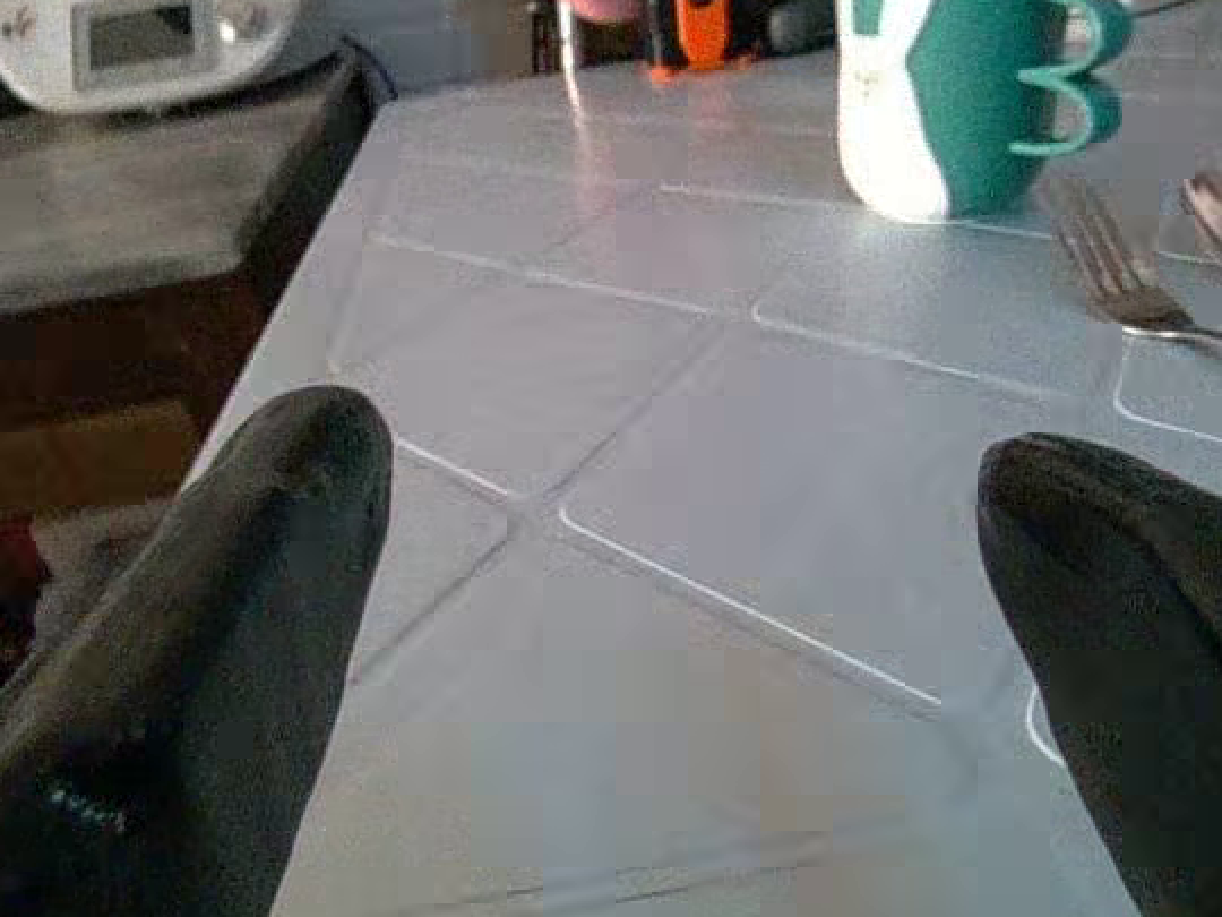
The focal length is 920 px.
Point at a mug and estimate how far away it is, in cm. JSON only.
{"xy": [956, 80], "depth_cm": 30.2}
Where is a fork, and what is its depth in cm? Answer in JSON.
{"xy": [1121, 281], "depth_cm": 27.4}
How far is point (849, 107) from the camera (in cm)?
33.8
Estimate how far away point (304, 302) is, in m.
0.360
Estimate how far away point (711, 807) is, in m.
0.141
